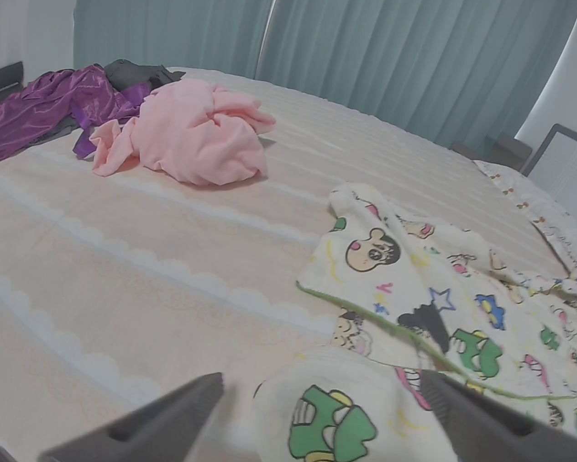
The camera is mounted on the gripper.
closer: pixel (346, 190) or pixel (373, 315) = pixel (373, 315)
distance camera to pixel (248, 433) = 89mm
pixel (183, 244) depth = 176mm
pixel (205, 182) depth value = 236mm
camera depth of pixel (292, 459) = 81mm
